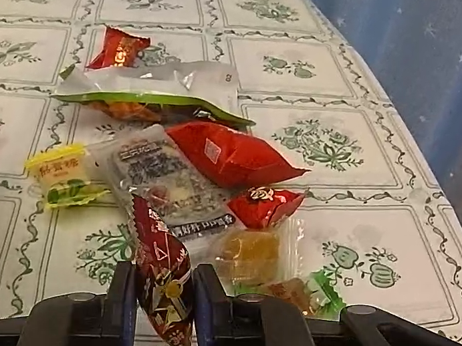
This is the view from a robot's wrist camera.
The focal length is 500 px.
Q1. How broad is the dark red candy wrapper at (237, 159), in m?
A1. Around 0.028 metres, I'd say.

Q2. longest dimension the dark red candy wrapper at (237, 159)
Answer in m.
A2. 0.063 metres, roughly.

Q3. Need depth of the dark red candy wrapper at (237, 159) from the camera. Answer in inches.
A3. Around 9.0 inches.

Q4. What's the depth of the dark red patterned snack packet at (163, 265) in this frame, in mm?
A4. Depth: 127 millimetres.

